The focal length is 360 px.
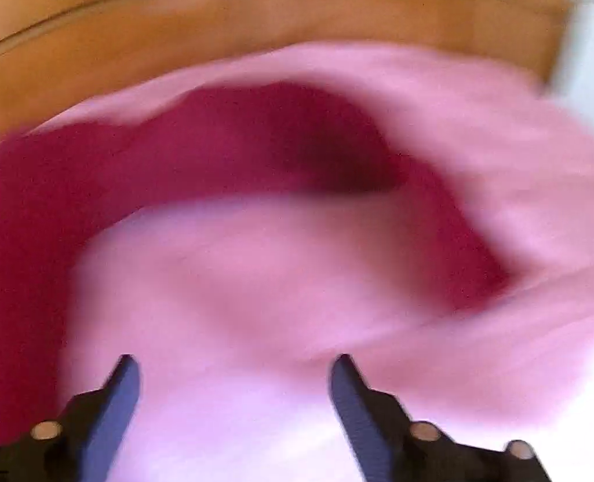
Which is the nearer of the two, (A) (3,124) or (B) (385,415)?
(B) (385,415)

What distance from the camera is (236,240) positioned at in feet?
0.750

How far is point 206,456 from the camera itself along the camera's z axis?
138 mm

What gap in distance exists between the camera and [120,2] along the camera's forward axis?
360mm

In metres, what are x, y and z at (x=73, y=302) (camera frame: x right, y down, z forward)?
(-0.142, 0.037, 0.193)

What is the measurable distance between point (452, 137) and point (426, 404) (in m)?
0.251

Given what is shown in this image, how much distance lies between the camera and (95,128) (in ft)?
0.991

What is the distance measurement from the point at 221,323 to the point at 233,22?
1.409ft

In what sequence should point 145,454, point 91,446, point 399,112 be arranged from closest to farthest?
point 91,446, point 145,454, point 399,112

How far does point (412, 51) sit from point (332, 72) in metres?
0.194

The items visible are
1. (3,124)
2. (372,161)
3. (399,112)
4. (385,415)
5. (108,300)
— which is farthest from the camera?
(3,124)

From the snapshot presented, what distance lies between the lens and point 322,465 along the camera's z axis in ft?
0.447

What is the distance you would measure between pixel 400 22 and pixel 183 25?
328 millimetres

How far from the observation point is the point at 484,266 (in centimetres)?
21.2

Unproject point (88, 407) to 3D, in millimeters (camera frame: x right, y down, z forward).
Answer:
(-50, 41, 70)

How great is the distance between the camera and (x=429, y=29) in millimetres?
491

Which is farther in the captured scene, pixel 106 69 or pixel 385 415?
pixel 106 69

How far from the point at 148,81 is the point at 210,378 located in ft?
1.381

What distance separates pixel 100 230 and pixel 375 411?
235 mm

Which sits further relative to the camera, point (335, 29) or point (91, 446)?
point (335, 29)

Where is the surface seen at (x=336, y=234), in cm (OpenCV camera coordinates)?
(2.6, -0.5, 23.3)

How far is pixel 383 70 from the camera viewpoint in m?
0.412

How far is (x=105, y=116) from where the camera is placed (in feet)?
1.155
